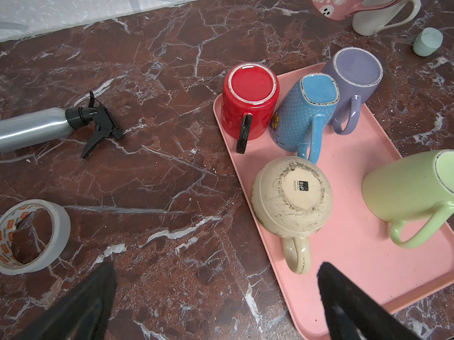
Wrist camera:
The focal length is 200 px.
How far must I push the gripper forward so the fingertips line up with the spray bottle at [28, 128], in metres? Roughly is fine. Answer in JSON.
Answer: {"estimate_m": 0.25}
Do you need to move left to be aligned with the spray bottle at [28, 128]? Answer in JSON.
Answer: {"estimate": true}
